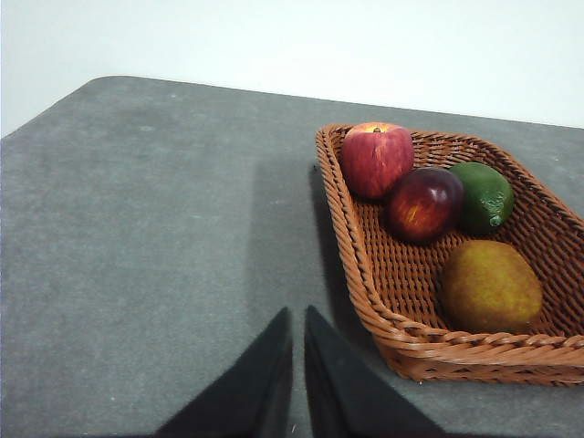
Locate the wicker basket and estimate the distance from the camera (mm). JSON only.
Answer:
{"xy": [365, 273], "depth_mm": 229}

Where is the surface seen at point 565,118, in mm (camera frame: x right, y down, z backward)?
(488, -186, -762)

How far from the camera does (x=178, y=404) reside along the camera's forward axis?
21.8 cm

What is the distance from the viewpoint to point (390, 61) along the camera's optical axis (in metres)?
0.694

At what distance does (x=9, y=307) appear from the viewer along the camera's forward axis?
258mm

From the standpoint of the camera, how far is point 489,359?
0.198 m

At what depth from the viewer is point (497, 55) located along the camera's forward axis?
0.694 meters

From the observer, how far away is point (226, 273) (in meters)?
0.310

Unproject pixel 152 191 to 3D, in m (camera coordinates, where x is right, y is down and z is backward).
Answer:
(-0.139, -0.027, -0.395)

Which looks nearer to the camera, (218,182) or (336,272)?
(336,272)

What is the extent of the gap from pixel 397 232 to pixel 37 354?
265mm

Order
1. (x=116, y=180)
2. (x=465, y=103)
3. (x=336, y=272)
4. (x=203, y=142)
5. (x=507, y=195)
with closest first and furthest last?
(x=336, y=272) → (x=507, y=195) → (x=116, y=180) → (x=203, y=142) → (x=465, y=103)

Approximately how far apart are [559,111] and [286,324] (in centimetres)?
83.2

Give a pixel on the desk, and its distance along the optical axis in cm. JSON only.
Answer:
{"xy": [138, 236], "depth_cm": 33.3}

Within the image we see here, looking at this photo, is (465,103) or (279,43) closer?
(279,43)

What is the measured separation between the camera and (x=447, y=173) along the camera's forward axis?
0.341m

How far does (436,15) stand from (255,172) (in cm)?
43.0

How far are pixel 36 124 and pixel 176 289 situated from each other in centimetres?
34.1

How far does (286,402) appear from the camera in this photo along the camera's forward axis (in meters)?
0.106
